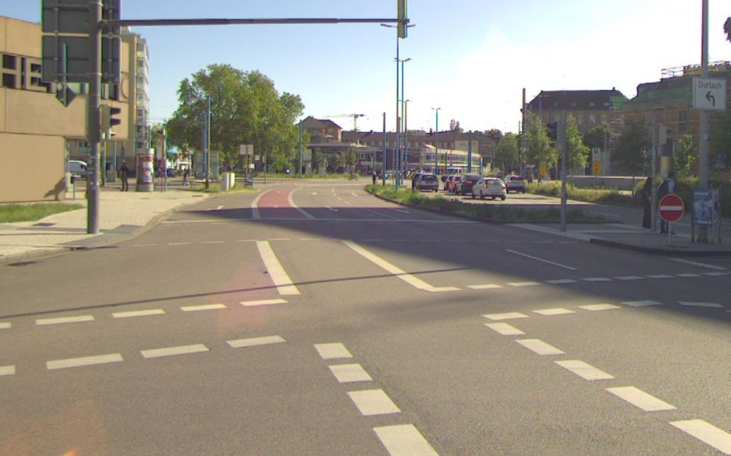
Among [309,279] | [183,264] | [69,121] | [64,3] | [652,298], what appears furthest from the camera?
[69,121]

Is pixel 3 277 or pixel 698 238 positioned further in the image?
pixel 698 238

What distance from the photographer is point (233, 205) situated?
87.8 feet

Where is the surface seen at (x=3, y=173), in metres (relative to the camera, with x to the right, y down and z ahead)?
(-15.09, -2.24, 29.06)

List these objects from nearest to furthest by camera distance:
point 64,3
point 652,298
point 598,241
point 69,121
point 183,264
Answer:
point 652,298
point 183,264
point 598,241
point 64,3
point 69,121

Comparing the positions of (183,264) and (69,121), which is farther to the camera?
(69,121)

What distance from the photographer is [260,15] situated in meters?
17.7

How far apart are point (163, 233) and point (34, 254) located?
4.00m

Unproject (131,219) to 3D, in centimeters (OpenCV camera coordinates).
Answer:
(-688, -28, 2042)

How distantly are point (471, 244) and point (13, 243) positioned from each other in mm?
8884

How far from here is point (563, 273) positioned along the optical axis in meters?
10.2

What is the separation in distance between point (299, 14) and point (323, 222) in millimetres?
5512

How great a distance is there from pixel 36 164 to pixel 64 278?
2359 centimetres

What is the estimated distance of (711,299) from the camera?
825 centimetres

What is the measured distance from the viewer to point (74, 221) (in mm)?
18858

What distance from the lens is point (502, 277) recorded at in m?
9.64

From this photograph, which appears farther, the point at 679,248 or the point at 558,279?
the point at 679,248

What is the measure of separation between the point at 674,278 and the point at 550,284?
7.55 feet

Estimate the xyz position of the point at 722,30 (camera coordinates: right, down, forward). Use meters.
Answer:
(20.15, -10.67, 36.42)

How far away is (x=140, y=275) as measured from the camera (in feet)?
31.2

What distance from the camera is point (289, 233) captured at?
15.4 m

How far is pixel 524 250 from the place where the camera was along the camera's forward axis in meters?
13.2

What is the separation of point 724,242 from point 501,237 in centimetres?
483
